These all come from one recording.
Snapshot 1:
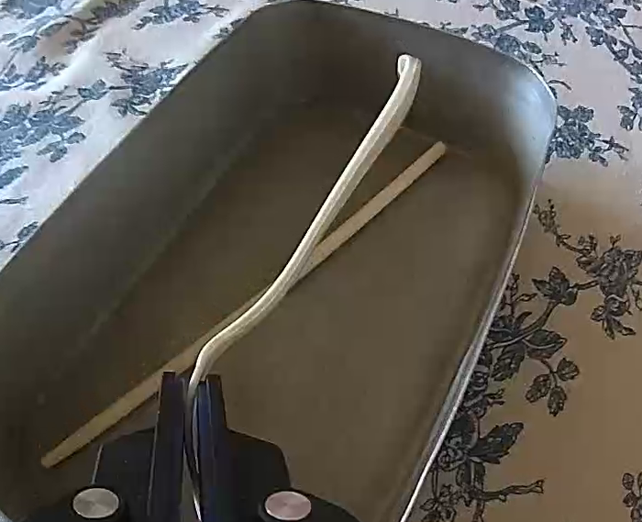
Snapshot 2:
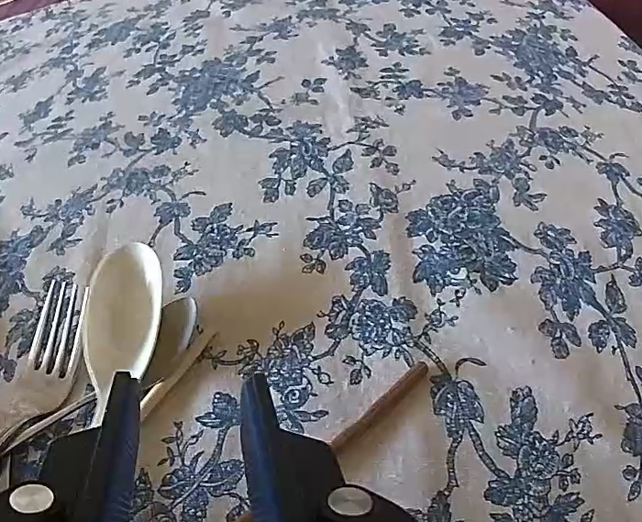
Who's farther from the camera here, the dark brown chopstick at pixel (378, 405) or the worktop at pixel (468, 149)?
The worktop.
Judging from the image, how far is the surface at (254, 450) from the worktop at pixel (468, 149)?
22.8 cm.
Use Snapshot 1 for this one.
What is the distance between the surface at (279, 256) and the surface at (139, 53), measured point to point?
16.0 cm.
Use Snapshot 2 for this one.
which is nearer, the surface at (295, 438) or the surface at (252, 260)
The surface at (295, 438).
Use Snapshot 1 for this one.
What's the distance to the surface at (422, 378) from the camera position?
18.0 cm.
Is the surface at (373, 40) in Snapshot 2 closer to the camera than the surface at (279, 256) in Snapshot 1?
Nope.
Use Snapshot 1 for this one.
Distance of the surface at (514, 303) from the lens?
19.8 cm.
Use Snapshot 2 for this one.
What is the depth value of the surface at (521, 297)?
21.9 cm.
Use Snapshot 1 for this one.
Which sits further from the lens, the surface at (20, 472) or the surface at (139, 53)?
The surface at (139, 53).
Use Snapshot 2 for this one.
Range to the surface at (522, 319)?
21.1 cm.
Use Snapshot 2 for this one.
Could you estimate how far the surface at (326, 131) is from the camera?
31.0 cm.
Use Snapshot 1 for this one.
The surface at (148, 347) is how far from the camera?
18.3 cm.
